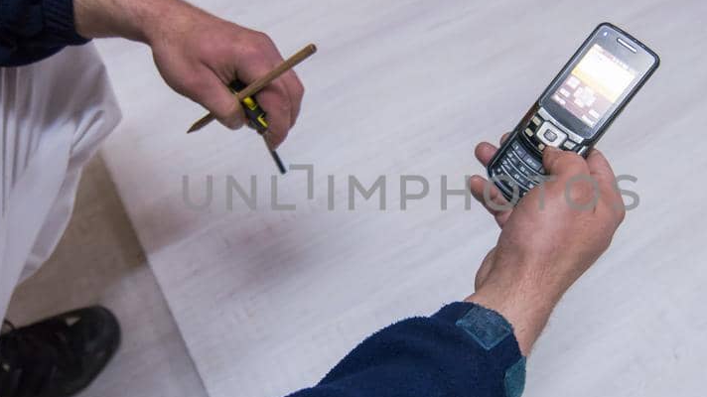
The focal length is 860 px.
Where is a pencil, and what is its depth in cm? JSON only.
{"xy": [260, 83], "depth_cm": 56.7}
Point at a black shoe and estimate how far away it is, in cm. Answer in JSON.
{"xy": [54, 357], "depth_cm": 71.9}
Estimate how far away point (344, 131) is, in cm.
83.5
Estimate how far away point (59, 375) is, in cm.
72.0
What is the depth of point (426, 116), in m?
0.849
